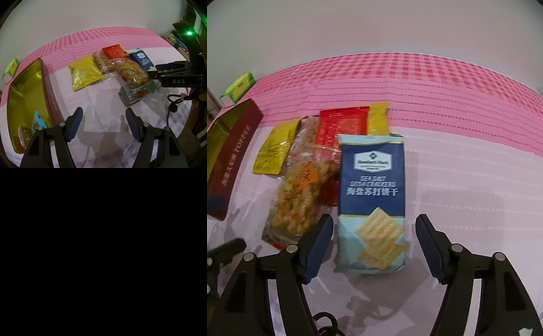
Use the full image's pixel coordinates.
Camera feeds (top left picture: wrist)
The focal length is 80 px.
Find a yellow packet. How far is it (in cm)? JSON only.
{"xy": [84, 72], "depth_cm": 18.0}
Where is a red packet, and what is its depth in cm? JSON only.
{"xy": [114, 52], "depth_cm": 20.1}
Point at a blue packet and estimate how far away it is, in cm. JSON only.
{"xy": [39, 119], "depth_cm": 11.0}
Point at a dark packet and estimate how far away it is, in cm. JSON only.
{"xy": [134, 93], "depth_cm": 14.0}
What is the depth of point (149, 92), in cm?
14.2
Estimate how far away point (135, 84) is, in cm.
13.8
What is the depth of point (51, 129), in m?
0.065
